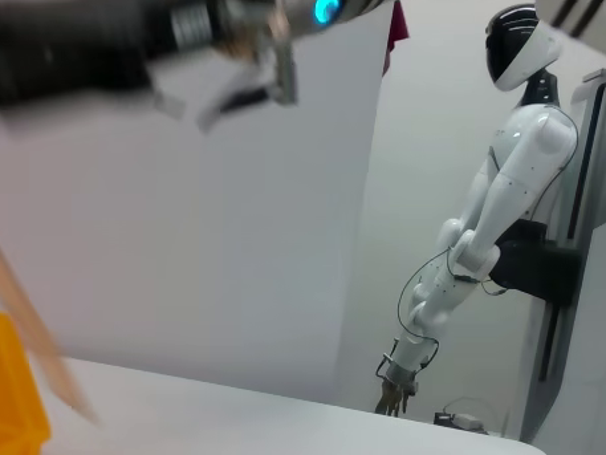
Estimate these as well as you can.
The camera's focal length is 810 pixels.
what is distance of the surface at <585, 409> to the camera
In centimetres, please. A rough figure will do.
194
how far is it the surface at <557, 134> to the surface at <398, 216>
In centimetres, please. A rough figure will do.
90
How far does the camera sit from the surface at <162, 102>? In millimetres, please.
800
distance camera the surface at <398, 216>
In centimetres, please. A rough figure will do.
261
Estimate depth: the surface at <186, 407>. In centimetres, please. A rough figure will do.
70
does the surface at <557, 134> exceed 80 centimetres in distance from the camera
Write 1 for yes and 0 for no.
1
